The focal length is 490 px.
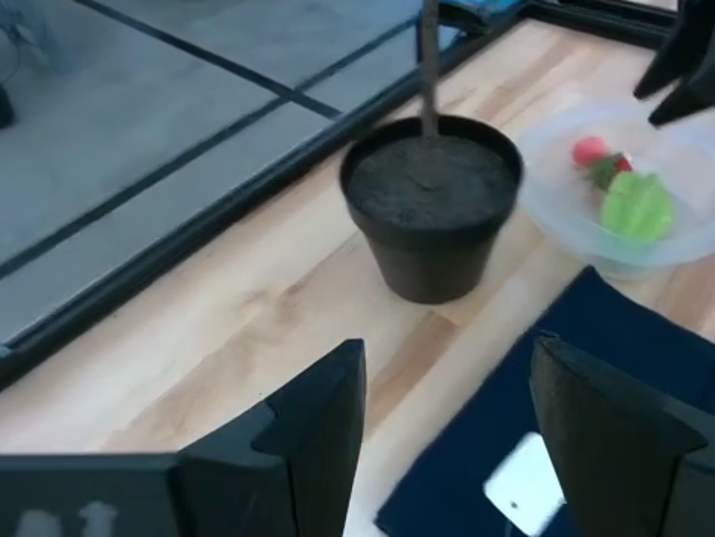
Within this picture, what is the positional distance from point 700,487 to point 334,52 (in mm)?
2829

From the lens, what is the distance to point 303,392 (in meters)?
0.079

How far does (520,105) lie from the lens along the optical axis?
0.523 m

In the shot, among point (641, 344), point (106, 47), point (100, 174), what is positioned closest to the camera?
point (641, 344)

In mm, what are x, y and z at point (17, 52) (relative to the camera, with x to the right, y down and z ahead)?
(-1872, -1196, 2866)

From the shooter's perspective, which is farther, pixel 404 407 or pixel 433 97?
pixel 404 407

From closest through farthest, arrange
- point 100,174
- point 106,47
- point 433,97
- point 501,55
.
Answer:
point 433,97 → point 501,55 → point 100,174 → point 106,47

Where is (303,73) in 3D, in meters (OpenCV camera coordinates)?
(-0.267, -0.976, 2.488)

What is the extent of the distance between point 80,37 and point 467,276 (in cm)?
338.2

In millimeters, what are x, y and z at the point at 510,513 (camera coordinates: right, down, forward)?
(82, 132, 255)

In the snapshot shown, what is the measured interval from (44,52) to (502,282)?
313.0 cm

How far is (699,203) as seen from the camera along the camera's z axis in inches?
15.61

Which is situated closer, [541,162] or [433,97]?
[433,97]

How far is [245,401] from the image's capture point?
1.101 feet

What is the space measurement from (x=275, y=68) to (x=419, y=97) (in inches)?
87.38

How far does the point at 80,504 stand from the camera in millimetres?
38

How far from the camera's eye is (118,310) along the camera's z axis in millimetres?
403

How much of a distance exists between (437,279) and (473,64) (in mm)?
376

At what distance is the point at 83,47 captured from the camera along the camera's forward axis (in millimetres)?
2864

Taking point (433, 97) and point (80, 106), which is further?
point (80, 106)

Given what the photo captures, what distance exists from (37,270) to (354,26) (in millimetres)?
2043

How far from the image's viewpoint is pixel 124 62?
2.694 meters

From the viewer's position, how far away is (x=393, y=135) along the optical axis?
1.197 feet
